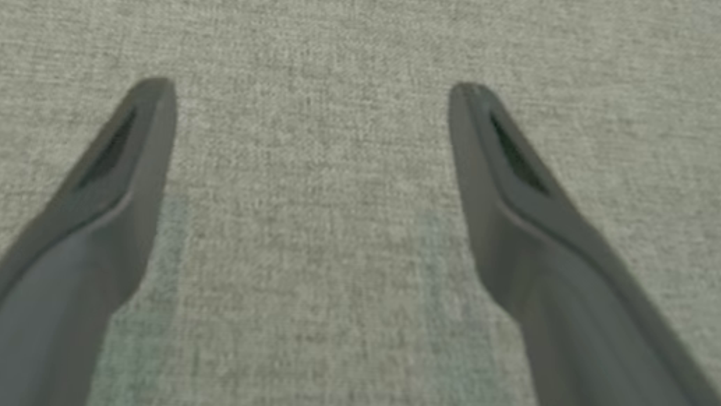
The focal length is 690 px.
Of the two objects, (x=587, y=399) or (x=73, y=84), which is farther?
(x=73, y=84)

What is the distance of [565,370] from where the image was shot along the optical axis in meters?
0.07

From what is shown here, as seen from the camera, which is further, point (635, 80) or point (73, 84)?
point (635, 80)

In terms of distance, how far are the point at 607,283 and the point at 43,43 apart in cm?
11.2

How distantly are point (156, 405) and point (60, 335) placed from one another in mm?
40

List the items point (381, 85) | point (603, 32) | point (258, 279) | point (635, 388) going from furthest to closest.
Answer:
point (603, 32) > point (381, 85) > point (258, 279) > point (635, 388)

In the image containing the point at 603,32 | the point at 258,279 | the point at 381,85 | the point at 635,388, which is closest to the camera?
the point at 635,388

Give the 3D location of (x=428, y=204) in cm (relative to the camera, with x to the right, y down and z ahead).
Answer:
(1.3, 0.0, 13.1)

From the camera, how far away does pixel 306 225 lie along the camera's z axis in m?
0.12

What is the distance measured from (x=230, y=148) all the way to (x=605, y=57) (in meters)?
0.09

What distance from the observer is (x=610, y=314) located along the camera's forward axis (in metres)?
0.07

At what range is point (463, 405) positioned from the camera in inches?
4.60

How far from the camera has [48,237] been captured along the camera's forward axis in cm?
7.4

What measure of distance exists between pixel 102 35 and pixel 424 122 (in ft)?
0.23

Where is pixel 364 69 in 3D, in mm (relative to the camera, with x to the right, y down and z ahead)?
(1, -29, 143)

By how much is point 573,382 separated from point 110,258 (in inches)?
2.01

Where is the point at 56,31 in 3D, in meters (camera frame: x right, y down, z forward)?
(-0.063, -0.035, 0.131)

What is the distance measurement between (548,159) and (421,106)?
0.090 ft

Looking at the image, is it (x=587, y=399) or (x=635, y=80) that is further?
(x=635, y=80)

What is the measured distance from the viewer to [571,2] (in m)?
0.17

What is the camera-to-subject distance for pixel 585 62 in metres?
0.16

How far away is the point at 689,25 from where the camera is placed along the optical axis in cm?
17.2

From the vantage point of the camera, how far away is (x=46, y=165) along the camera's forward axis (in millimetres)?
118
